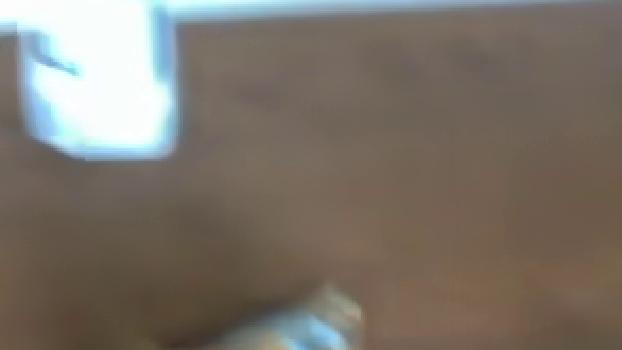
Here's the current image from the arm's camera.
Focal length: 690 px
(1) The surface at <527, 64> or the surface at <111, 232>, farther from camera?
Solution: the surface at <527, 64>
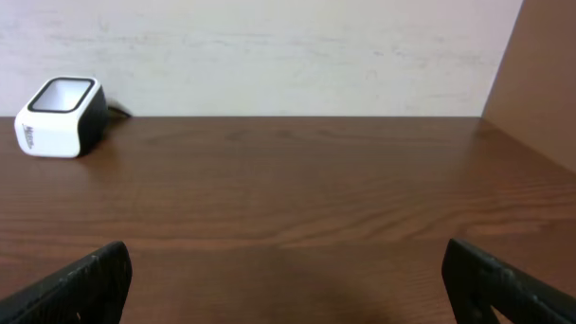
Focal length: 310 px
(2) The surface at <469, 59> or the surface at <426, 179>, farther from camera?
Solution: the surface at <469, 59>
